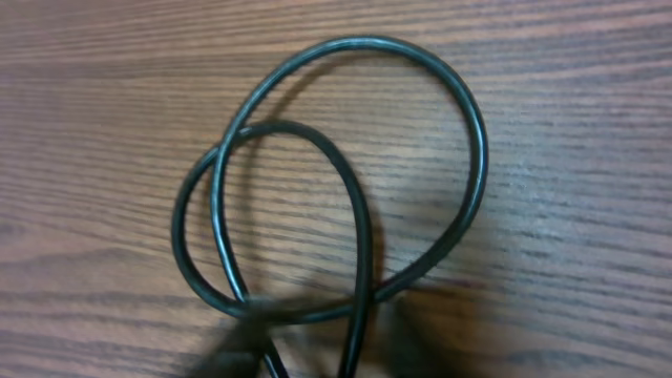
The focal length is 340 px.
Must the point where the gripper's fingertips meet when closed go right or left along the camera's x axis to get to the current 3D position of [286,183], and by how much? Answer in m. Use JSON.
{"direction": "left", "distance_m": 0.018}

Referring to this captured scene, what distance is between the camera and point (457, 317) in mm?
107

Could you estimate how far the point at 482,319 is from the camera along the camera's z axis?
0.105 meters

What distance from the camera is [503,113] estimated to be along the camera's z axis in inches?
4.46

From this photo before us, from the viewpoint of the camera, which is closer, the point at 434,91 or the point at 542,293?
the point at 542,293

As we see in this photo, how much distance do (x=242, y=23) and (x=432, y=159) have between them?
10.7 cm

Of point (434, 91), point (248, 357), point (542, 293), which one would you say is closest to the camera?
point (248, 357)

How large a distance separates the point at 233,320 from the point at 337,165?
0.072 meters

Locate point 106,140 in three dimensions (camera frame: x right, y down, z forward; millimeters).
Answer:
(-113, -23, 169)

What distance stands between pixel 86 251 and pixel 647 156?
0.724ft

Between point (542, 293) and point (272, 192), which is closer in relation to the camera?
point (542, 293)

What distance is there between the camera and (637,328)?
0.093m

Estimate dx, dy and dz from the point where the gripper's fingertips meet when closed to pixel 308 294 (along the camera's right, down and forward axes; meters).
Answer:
(-0.009, 0.004, 0.029)

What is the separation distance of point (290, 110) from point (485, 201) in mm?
81

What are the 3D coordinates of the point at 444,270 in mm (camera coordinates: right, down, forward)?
(36, 27, 110)

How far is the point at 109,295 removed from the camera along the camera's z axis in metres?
0.151

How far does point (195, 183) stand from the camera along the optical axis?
14.3 centimetres

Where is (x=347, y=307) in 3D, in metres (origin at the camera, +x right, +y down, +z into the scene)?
(0.005, 0.041, 0.117)

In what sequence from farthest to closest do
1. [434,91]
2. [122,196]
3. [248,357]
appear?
[122,196], [434,91], [248,357]

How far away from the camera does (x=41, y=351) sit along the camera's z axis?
0.157m

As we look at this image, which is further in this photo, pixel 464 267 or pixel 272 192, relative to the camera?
pixel 272 192

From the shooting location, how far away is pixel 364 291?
0.111m

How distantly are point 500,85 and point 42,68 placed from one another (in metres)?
0.240

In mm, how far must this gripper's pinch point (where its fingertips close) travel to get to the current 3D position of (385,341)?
29

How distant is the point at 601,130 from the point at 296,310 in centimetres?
11.6

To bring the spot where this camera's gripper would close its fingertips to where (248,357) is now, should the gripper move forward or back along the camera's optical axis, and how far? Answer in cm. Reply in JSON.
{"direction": "back", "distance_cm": 2.7}

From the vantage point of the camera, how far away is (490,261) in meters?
0.107
